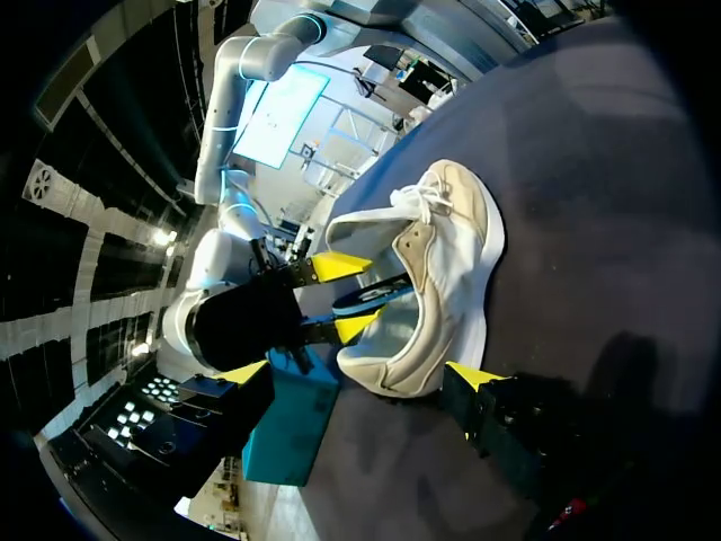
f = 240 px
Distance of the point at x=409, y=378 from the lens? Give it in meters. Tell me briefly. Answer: The point at x=409, y=378 appears at a camera distance of 0.173 m.
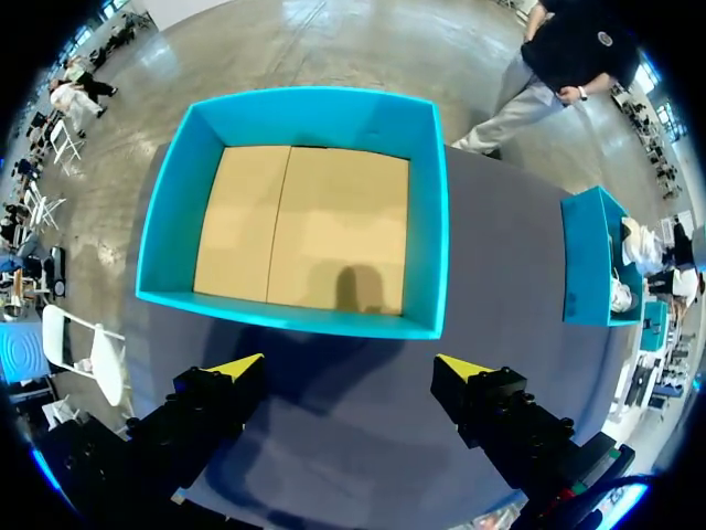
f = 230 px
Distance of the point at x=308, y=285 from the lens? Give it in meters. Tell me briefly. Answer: The point at x=308, y=285 appears at a camera distance of 0.349 m.
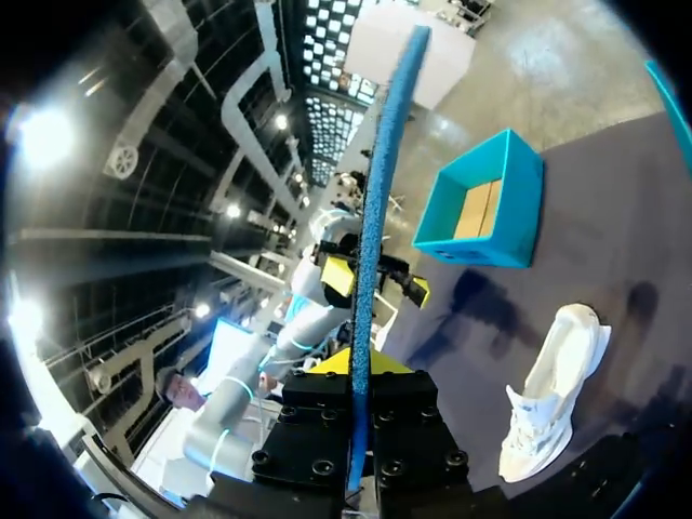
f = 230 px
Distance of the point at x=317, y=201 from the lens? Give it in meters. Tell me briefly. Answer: The point at x=317, y=201 appears at a camera distance of 7.142 m.
